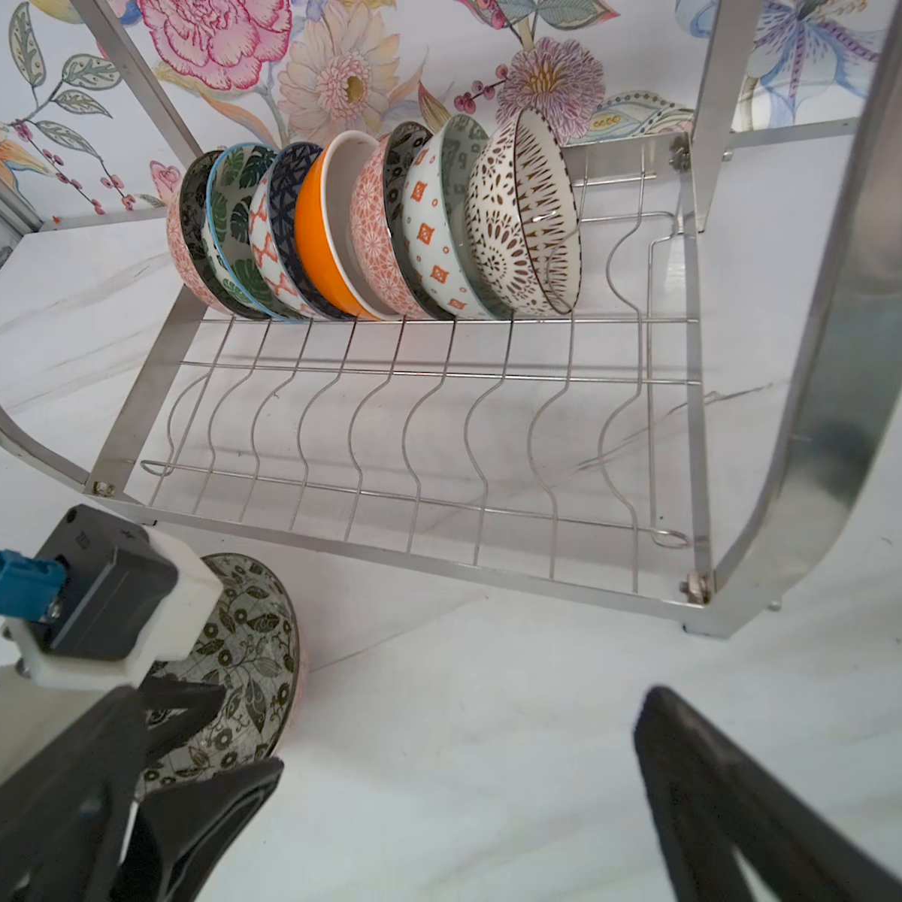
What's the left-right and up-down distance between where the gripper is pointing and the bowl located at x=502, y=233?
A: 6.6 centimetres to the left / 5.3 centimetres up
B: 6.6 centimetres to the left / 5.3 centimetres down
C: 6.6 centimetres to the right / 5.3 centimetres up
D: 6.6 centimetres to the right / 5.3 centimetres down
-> C
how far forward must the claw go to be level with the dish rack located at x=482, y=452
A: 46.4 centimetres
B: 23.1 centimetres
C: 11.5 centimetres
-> B
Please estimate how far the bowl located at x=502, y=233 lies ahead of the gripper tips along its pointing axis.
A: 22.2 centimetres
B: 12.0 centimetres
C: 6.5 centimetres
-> A
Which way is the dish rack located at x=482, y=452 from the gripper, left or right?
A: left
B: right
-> B
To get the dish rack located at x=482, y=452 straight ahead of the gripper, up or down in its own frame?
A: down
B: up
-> A
